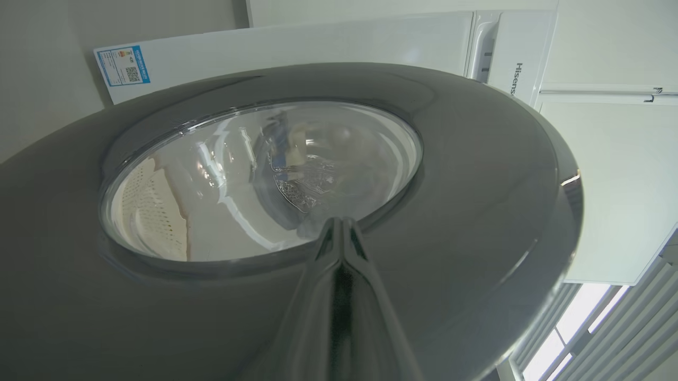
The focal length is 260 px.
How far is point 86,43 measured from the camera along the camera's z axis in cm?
54.9

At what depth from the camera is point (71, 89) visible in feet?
1.68

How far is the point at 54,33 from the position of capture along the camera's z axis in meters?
0.48

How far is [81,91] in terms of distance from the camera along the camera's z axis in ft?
1.74

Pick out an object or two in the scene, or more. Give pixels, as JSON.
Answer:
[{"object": "washing machine door", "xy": [476, 212]}]

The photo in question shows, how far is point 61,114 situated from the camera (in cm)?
49.1
